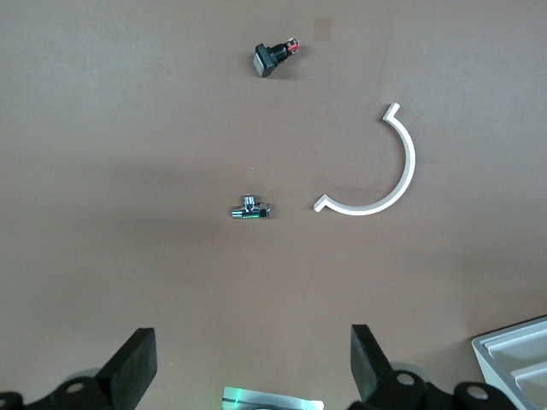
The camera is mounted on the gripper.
> how far away is the table at (252, 367) from the camera in this shot
Give it in millimetres.
623mm
> I'd like to know which is nearer the camera: the spot at (243, 344) or the spot at (427, 134).
the spot at (427, 134)
> which one is more distant the spot at (460, 155) or the spot at (171, 398)
the spot at (171, 398)
> checking depth order, the spot at (132, 296) or the spot at (426, 14) nearer the camera?
the spot at (426, 14)
